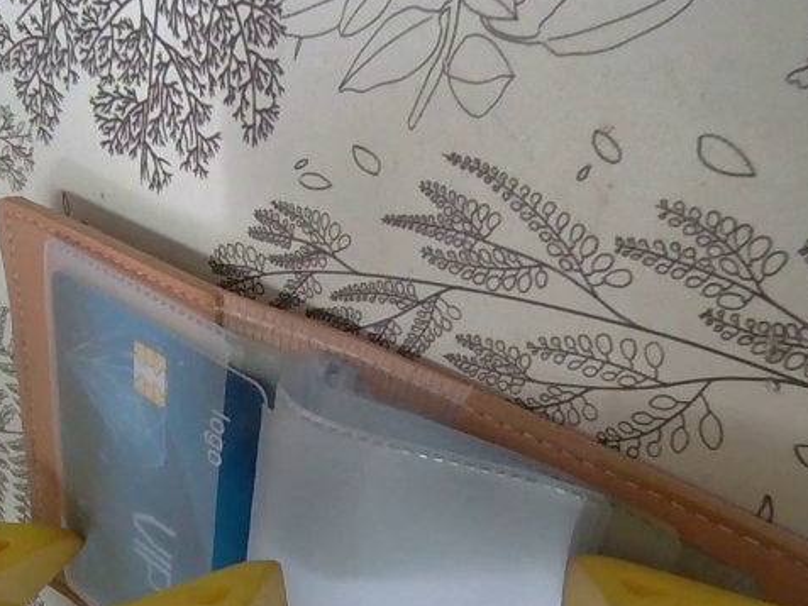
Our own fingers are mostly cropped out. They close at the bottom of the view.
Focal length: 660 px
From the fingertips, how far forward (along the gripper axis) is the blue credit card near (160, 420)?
35 mm.

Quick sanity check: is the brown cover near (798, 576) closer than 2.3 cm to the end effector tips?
Nope.

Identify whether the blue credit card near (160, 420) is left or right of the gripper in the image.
Left.

